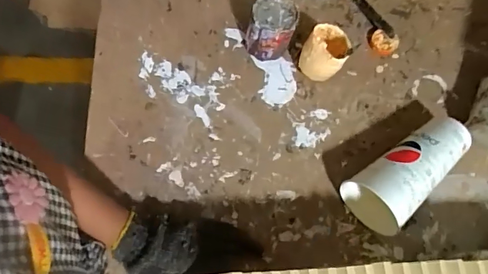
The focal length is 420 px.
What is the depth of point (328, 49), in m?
0.562
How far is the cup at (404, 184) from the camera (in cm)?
53.7
